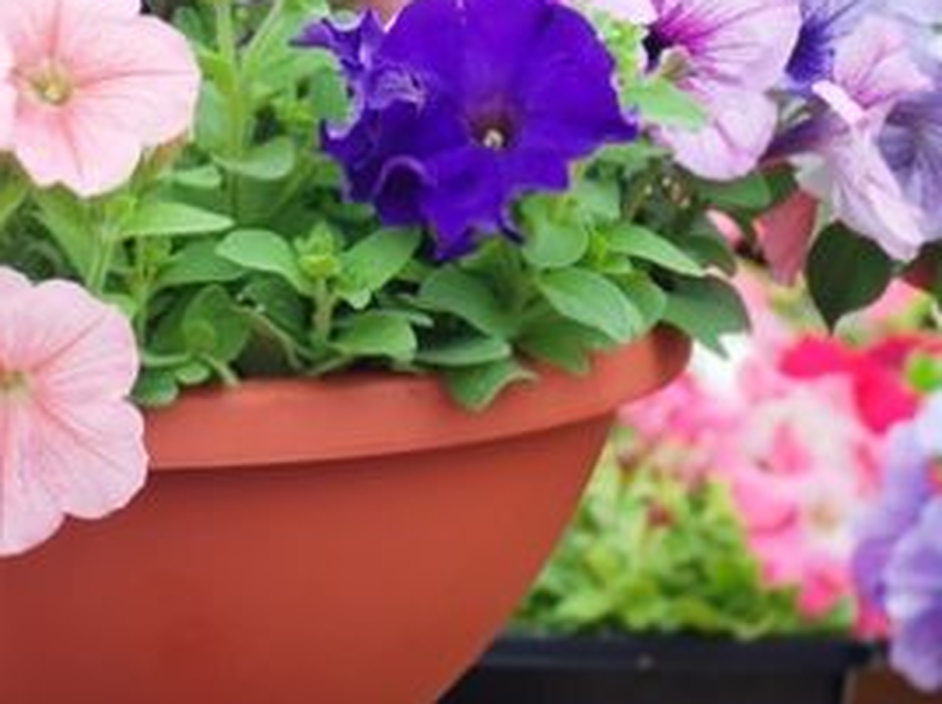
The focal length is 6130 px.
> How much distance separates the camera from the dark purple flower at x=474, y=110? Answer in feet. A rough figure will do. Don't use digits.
Five feet
